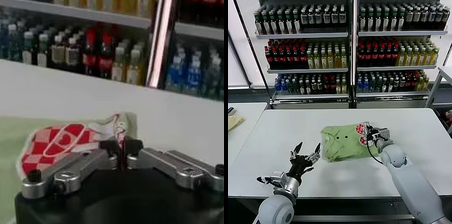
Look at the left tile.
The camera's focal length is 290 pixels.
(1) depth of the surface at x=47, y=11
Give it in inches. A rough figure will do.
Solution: Approx. 47 inches
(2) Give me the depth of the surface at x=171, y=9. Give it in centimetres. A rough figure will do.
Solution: Approx. 101 centimetres
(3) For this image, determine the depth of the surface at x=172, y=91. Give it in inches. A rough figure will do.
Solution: Approx. 49 inches
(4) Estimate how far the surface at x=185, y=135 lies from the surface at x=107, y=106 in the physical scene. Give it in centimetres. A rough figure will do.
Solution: Approx. 11 centimetres
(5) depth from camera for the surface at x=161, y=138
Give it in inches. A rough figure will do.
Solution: Approx. 13 inches
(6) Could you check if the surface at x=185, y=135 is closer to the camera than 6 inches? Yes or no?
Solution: No
